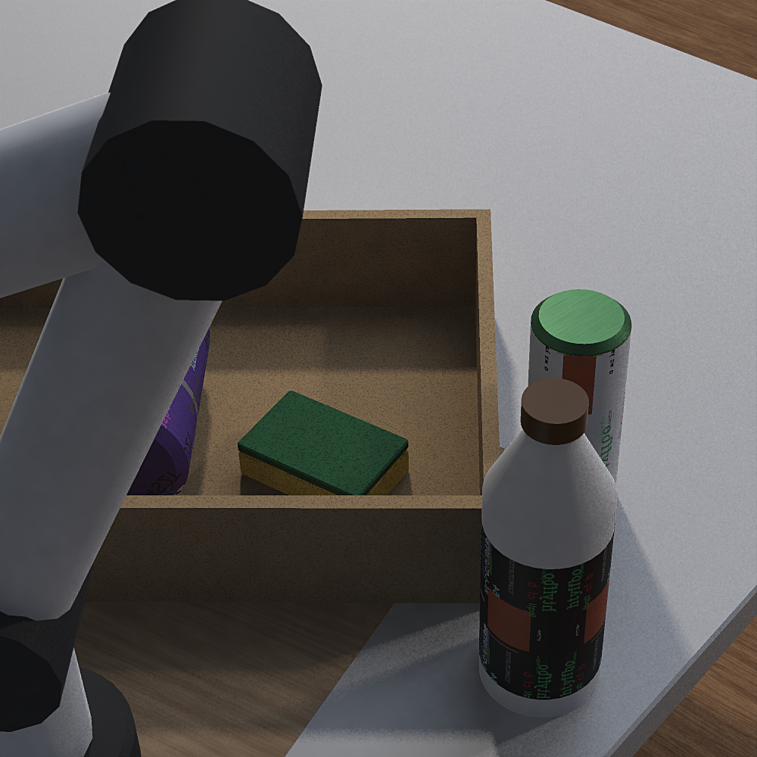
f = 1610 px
Who is nearer to the camera, the sponge seen at 322,451 or the bottle seen at 546,558? Answer: bottle
Tell me how far into the scene the surface at 546,351 sits, measured from the camera. I need it in mm. Just the number. Answer: 841
how far away is the surface at 521,476 from the camera in this shot
I need it in mm. Just the number. Answer: 729
the depth at the surface at 48,551, in mm? Just the number. Answer: 646
How far away from the viewer does the surface at 559,0 sit, in mm? Just the number. Answer: 2597
Compute the depth of the surface at 626,338 in camera coordinates. I need it in mm. Just the number. Answer: 839
Which of the surface at 356,481 or the surface at 568,184 is the shorter distance from the camera? Answer: surface at 356,481
